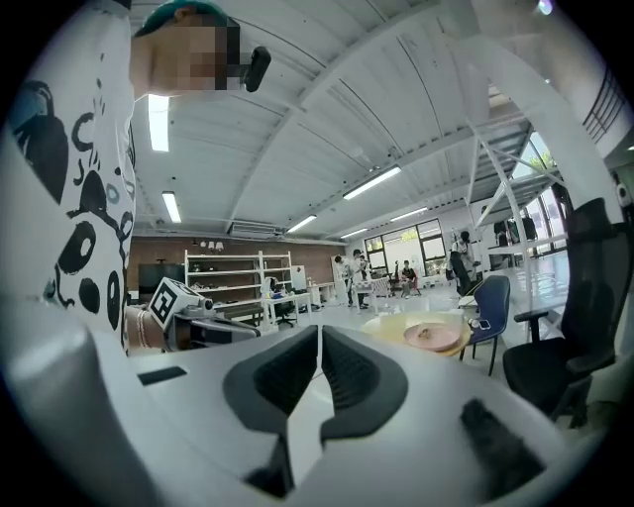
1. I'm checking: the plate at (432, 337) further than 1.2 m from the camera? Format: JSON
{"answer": false}
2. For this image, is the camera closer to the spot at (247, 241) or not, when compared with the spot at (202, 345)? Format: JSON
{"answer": false}
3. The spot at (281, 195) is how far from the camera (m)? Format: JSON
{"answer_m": 3.31}
